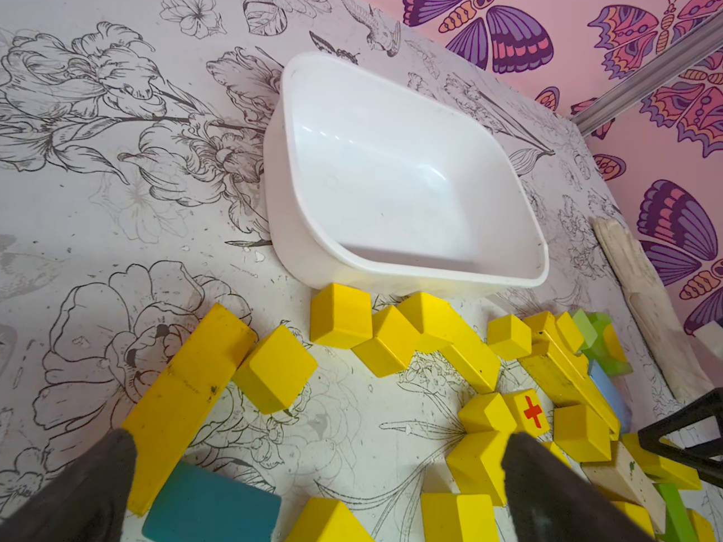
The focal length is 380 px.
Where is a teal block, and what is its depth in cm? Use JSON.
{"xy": [210, 521], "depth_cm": 15.8}
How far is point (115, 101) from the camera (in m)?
0.250
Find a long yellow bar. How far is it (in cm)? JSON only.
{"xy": [187, 393], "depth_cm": 18.2}
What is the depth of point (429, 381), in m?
0.281
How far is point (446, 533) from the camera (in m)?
0.215
